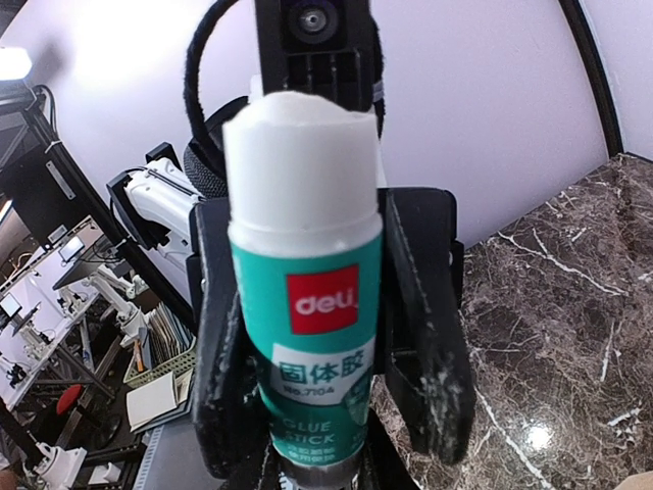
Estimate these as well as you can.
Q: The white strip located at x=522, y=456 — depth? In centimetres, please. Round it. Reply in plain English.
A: Looking through the camera, the white strip located at x=522, y=456 is about 28 centimeters away.
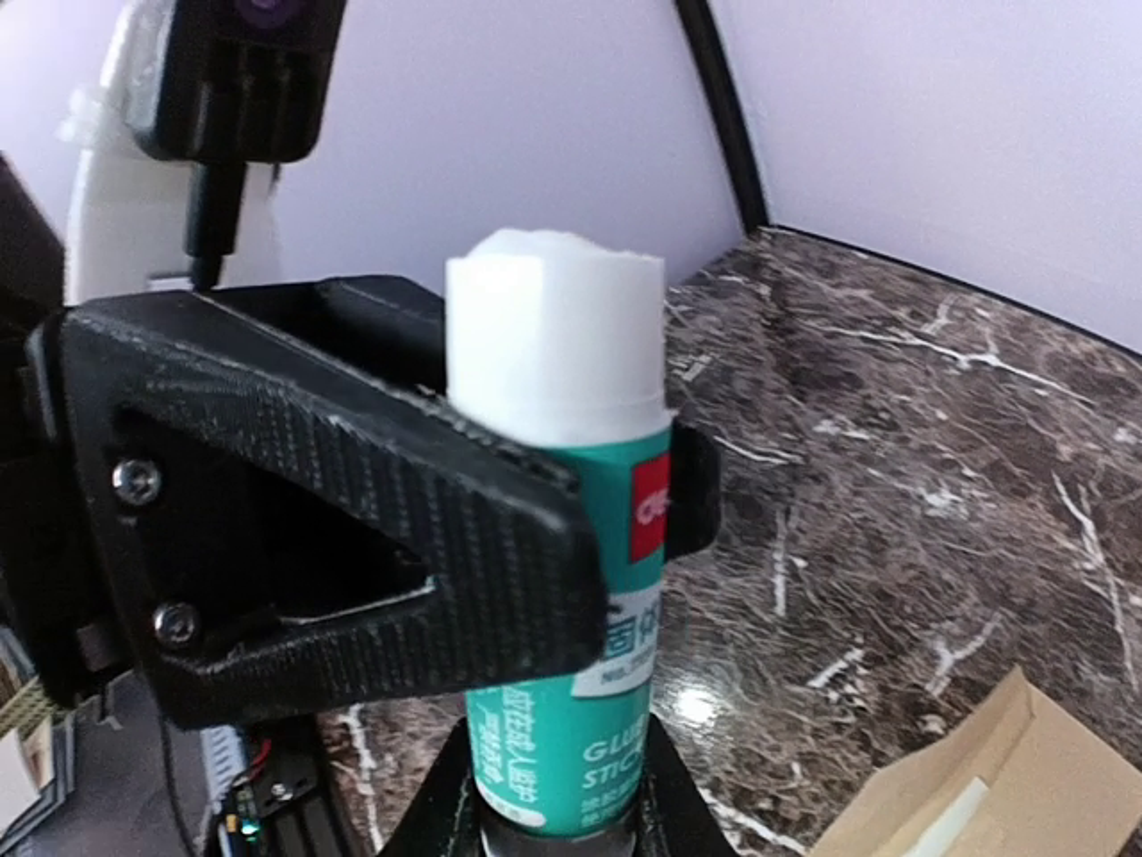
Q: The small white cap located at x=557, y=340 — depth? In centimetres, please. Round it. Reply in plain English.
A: Looking through the camera, the small white cap located at x=557, y=340 is about 5 centimeters away.
